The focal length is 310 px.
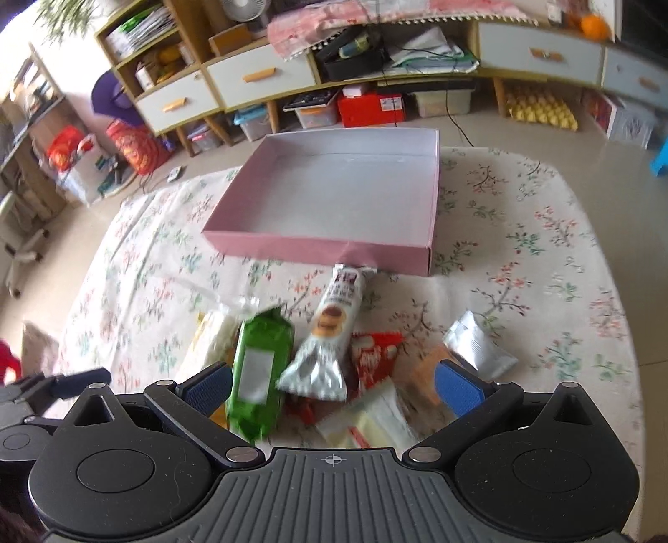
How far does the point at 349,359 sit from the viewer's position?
0.237 meters

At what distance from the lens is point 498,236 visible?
29.1cm

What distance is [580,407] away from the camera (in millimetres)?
63

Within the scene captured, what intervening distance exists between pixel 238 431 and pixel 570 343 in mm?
283

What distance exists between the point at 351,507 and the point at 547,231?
34.3cm

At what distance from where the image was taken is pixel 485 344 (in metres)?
0.222

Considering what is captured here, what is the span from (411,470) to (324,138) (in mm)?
427

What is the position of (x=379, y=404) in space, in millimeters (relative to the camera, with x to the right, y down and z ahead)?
(32, 82, 209)

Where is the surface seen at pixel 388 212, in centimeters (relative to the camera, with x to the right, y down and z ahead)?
(6.1, -8.5, 33.9)

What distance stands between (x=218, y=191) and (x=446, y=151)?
1.116 ft

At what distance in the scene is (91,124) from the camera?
1226 mm

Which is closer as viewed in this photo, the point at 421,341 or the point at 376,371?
the point at 376,371

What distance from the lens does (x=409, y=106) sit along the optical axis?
96.3cm

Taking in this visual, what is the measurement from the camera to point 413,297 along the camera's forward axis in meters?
0.282

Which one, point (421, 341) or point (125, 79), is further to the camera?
point (125, 79)

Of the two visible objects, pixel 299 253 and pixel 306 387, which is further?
pixel 299 253

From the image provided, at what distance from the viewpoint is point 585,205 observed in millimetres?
635

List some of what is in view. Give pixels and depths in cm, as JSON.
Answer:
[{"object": "small silver sachet", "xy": [476, 347], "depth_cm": 22.5}, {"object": "green packet", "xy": [259, 368], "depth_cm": 21.8}, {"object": "red packet", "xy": [372, 355], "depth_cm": 23.2}, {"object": "shallow pink box", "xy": [317, 249], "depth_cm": 30.1}]
